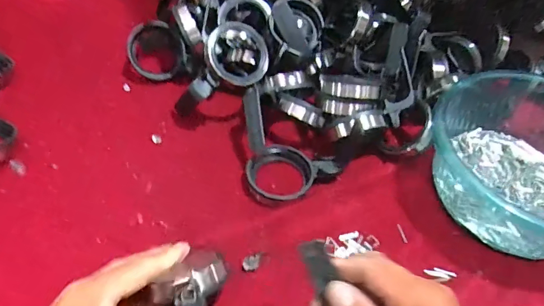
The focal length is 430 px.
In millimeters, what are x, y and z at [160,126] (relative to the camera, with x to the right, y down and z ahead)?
(-140, -33, 535)

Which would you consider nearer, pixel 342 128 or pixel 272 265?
pixel 272 265

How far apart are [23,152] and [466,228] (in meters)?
0.489

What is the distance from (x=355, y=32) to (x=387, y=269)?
1.107 feet

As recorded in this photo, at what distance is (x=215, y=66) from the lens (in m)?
0.487

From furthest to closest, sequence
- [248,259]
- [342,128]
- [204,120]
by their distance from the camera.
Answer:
[204,120] > [342,128] > [248,259]

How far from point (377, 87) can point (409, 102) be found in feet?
0.133

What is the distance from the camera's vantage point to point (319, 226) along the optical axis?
44.6cm

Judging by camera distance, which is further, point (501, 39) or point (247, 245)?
point (501, 39)

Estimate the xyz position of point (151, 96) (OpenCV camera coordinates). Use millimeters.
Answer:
(-160, -76, 567)

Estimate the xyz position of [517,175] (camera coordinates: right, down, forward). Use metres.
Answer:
(0.286, 0.026, 0.498)

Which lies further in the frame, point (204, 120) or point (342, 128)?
point (204, 120)

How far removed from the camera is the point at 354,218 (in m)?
0.450

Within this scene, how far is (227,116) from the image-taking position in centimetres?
55.7

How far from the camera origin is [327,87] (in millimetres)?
473

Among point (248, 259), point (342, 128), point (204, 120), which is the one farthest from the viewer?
point (204, 120)

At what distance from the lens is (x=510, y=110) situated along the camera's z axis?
0.525 m

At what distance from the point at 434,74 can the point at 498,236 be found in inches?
8.15

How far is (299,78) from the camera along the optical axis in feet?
1.678

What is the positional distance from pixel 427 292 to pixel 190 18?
0.411m

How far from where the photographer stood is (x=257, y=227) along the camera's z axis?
0.446 meters

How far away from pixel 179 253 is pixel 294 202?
163 millimetres

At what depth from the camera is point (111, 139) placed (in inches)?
20.19
